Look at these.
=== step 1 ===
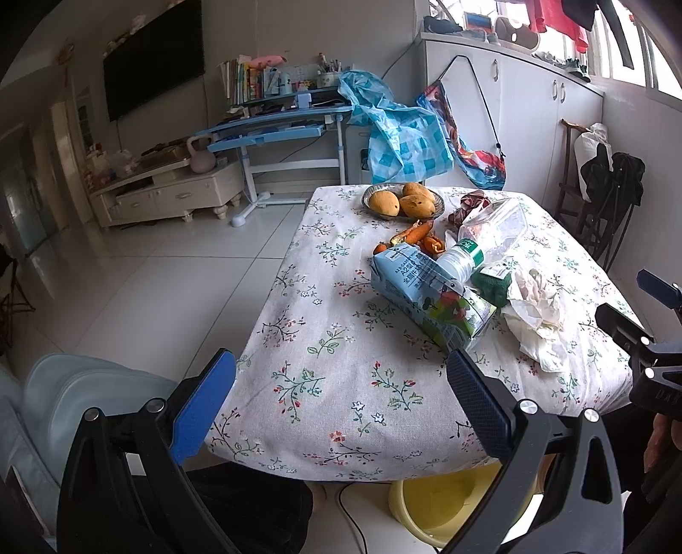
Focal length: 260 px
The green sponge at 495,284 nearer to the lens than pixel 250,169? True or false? true
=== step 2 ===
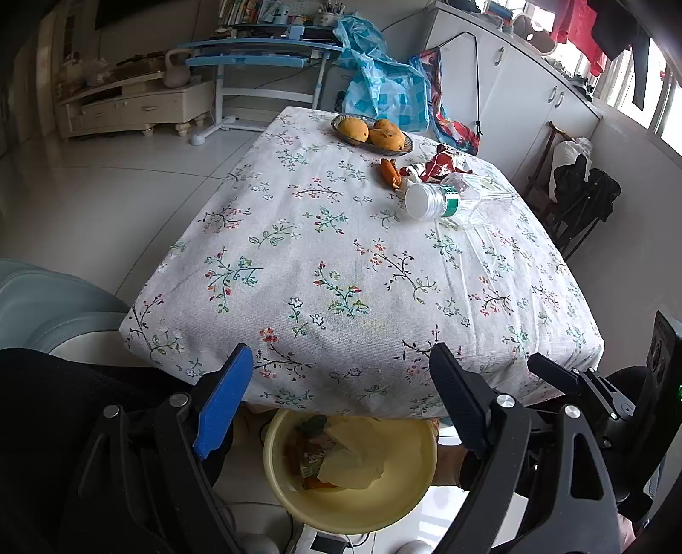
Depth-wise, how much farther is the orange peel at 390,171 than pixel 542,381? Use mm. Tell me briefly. by 124 millimetres
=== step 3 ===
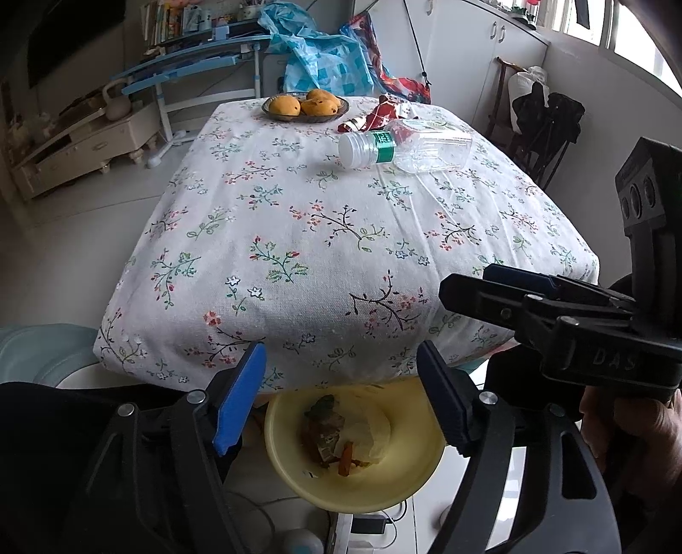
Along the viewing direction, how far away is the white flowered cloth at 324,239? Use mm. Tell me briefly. Estimated at 204 millimetres.
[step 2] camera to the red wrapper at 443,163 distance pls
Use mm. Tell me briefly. Close to 370 millimetres.
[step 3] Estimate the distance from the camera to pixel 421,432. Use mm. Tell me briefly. Looks like 326 millimetres.
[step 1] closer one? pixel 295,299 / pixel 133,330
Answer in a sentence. Pixel 295,299 is closer.
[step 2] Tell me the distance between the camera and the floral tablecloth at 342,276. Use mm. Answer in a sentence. Its depth is about 208 millimetres.
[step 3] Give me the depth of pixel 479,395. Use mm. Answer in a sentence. The camera is 71 millimetres from pixel 479,395.
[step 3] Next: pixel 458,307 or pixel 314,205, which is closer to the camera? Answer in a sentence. That would be pixel 458,307.
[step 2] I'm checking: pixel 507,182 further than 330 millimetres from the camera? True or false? true
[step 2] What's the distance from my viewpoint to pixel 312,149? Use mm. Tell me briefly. 349 millimetres from the camera.
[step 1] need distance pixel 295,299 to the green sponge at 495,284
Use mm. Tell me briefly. ~227 millimetres
